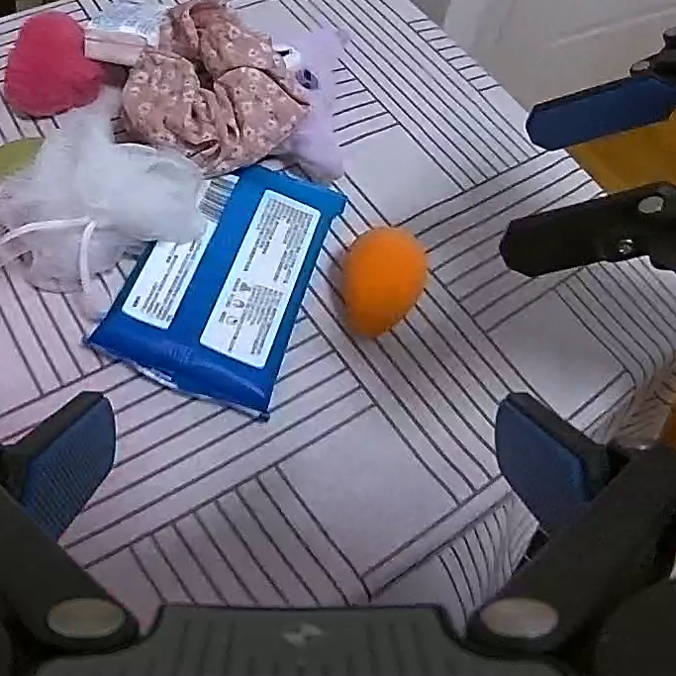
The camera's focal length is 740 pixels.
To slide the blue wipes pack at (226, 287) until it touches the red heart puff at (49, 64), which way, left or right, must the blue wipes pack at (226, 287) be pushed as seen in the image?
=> Left.
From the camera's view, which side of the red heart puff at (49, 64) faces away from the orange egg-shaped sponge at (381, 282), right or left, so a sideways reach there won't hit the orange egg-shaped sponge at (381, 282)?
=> Left.
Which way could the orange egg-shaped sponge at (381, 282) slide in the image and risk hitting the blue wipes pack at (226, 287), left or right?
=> Left.
